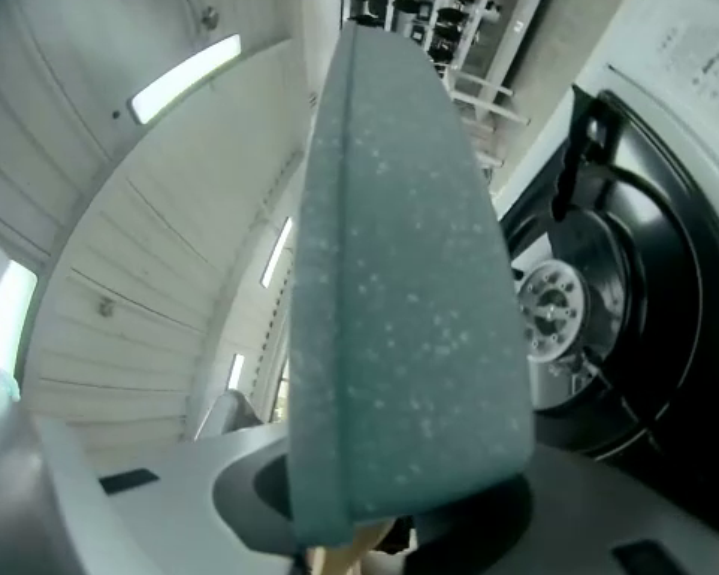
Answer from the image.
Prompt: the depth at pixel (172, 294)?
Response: around 1.92 meters

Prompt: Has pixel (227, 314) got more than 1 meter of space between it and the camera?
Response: yes

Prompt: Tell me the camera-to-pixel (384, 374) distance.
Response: around 0.06 meters

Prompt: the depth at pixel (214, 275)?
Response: around 2.52 meters

